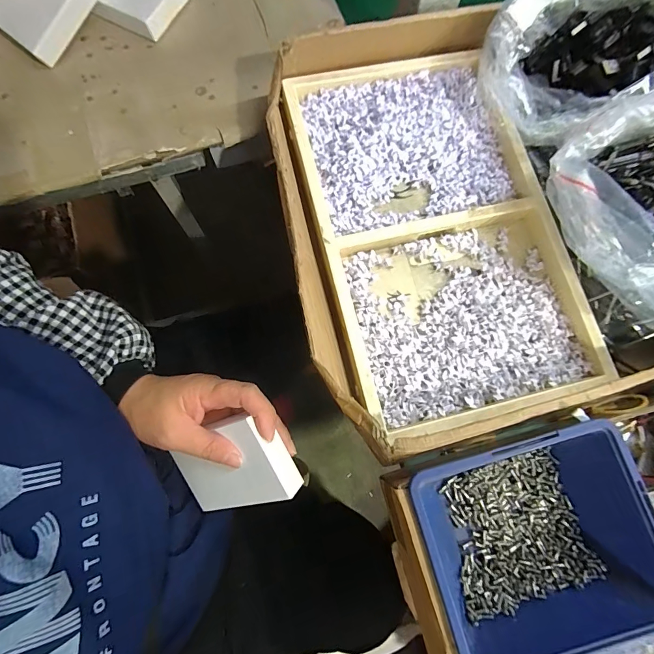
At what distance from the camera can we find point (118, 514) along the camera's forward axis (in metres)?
0.232

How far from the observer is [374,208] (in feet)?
1.061

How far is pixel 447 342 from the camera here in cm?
29.6

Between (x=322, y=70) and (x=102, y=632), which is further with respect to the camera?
(x=322, y=70)

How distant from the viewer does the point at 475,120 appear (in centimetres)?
34.2

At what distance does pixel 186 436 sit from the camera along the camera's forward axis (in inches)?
10.69

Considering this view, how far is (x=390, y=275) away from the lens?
0.315 meters

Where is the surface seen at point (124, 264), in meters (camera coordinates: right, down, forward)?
(-0.542, -0.168, 0.985)

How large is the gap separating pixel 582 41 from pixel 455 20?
0.380 ft

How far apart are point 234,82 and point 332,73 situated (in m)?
0.105

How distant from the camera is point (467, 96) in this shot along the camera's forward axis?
0.346 m

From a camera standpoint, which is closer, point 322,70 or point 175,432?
point 175,432

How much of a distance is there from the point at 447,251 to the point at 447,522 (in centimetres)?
21.4

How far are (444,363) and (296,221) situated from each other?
0.542 ft

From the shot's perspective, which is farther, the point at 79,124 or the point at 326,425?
the point at 326,425

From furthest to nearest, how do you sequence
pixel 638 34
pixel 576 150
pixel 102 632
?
pixel 638 34, pixel 576 150, pixel 102 632

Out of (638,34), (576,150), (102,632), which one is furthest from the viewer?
(638,34)

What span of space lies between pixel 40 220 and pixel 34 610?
1168 mm

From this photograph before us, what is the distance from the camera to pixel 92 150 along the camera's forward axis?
13.62 inches

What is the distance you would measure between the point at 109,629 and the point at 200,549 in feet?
0.549

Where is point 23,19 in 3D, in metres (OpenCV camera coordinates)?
(-0.305, -0.309, 0.371)

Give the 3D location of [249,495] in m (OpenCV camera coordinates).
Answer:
(-0.063, 0.137, 0.300)

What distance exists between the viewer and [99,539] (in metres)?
0.211
